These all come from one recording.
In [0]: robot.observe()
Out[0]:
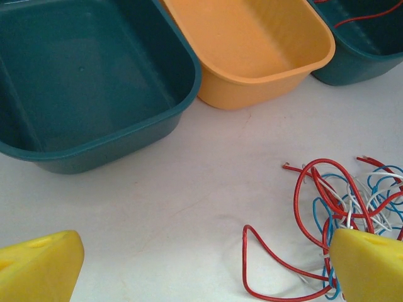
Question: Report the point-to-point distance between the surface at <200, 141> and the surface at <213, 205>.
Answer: ~2.6 in

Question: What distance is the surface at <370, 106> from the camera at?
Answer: ~12.9 in

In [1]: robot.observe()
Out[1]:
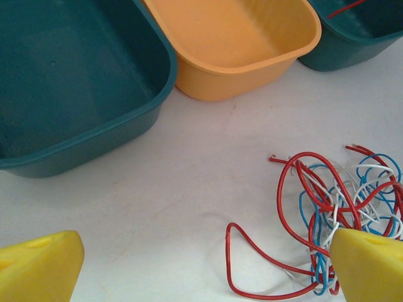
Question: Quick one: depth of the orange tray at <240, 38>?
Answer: ~11.9 in

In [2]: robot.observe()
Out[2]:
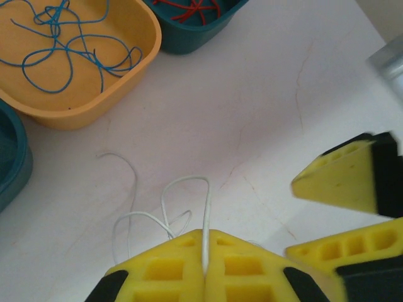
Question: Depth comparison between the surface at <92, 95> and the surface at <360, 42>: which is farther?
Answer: The surface at <360, 42>

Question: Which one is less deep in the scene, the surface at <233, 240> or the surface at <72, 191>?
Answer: The surface at <233, 240>

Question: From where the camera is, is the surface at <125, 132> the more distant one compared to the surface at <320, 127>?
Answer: No

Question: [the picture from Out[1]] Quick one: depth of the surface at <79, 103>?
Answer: ~9.0 in

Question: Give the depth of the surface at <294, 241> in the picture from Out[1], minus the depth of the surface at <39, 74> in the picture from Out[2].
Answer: -1.6 in

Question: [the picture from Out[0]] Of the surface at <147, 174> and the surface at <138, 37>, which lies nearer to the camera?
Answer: The surface at <147, 174>

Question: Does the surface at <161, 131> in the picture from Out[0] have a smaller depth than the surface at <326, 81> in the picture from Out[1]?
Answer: Yes

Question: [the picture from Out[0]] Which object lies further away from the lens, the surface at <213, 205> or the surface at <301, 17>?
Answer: The surface at <301, 17>

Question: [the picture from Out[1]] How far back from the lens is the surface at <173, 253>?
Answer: ~7.8 in

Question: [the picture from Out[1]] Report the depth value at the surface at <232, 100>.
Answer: ~10.6 in

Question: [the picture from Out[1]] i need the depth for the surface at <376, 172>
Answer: ~10.7 in

